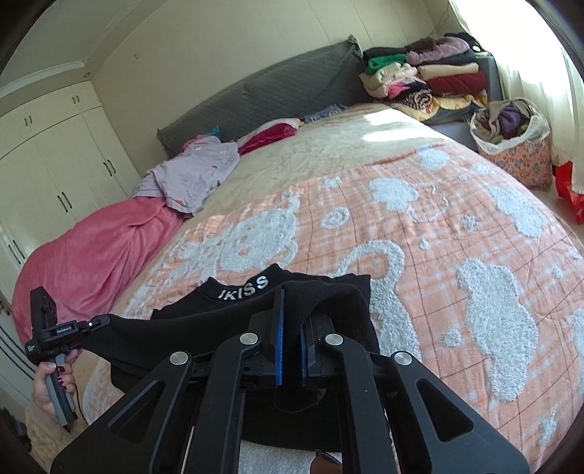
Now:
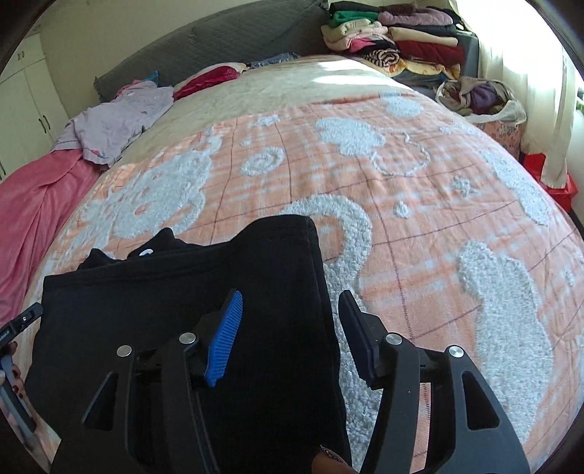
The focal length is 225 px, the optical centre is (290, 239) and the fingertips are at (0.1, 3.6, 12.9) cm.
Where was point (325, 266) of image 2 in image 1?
[377, 281]
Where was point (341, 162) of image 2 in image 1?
[387, 216]
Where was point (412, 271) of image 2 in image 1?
[427, 279]
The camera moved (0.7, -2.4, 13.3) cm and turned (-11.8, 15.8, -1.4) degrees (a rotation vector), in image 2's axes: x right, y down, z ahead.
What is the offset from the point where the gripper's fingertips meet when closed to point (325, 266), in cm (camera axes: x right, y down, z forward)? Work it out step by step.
In image 1: (377, 281)
Lens distortion: too large to triangulate
Depth by eye ~ 16.8 cm
Right of the camera = (x - centre x) * depth / focal length = (325 - 290) * 16.8 / 225 = 2.6 cm
Down from the camera = (y - centre y) * depth / focal length = (266 - 239) * 16.8 / 225 = 2.0 cm
Offset = (right, down, depth) - fingertips = (2.6, 2.0, 16.8) - (0.1, 3.6, 12.9) = (2.5, -1.6, 3.9) cm
Between the fingers? no
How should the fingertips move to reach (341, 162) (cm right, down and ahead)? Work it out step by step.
In image 1: (387, 216)
Lens distortion: too large to triangulate
Depth by eye ~ 24.9 cm
Right of the camera ~ 6.0 cm
Down from the camera ~ -9.1 cm
Offset = (right, down, depth) - fingertips = (6.0, -9.1, 24.9) - (0.1, 3.6, 12.9) = (5.9, -12.7, 12.0) cm
Between the fingers? no
